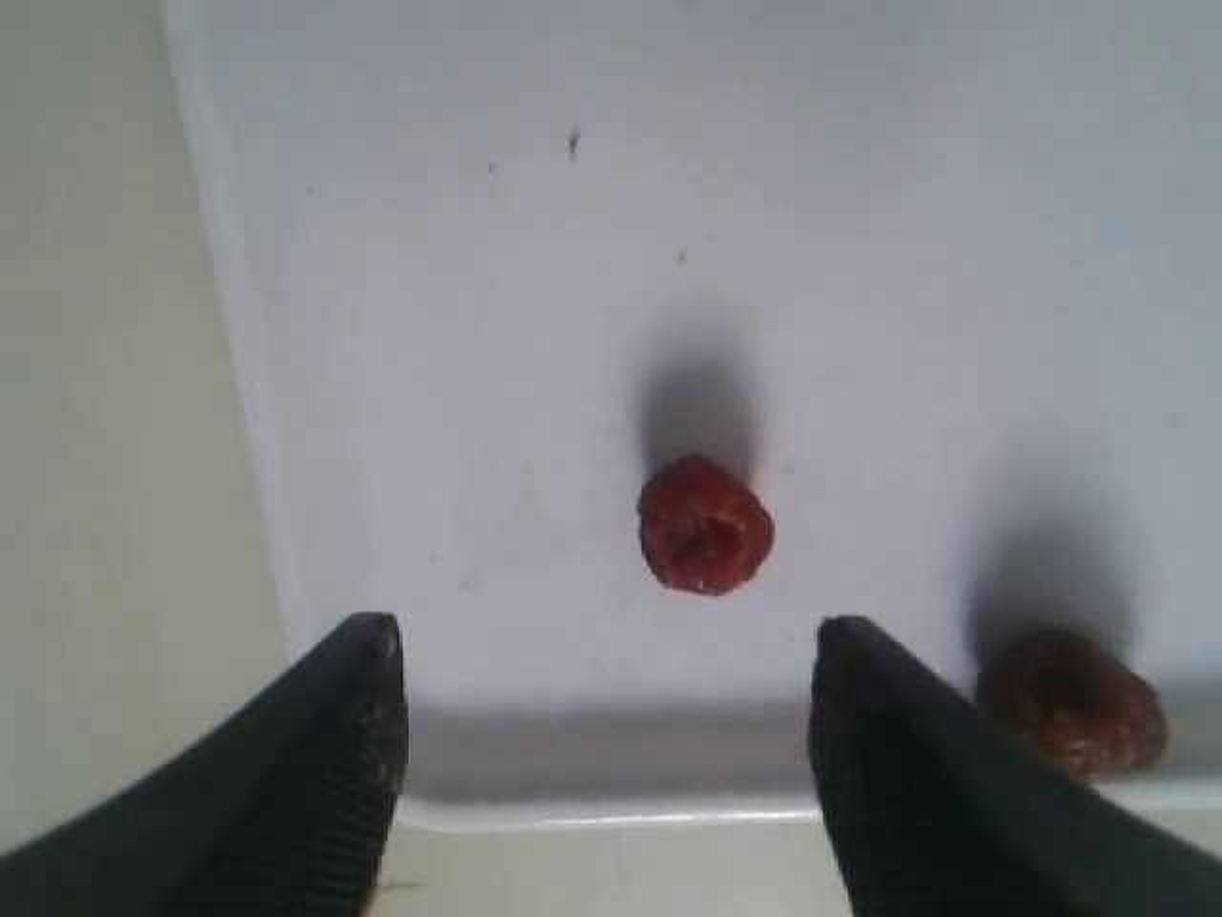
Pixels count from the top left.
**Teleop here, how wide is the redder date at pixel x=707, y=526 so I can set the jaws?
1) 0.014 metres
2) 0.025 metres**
2

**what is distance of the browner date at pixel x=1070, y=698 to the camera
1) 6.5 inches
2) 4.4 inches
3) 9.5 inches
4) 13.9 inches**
1

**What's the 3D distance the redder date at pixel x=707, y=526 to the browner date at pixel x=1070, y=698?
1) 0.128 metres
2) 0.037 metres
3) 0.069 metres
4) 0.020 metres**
3

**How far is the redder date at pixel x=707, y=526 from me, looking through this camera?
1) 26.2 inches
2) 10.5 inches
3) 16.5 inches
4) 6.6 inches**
4

